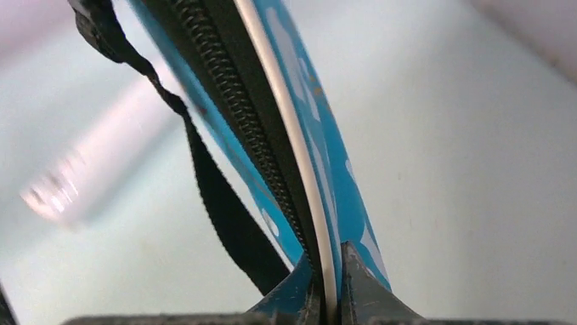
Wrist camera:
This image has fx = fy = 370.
<question>Please tell me the depth of the white tube as seen from the camera. No need to be exact.</question>
<answer>The depth is 16 inches.</answer>
<question>Quick question, how long is the white tube? No need to be exact.</question>
<answer>I'd say 8 inches.</answer>
<question>What width must the gripper clear to close on the white tube? No need to be exact.</question>
<answer>roughly 3 inches</answer>
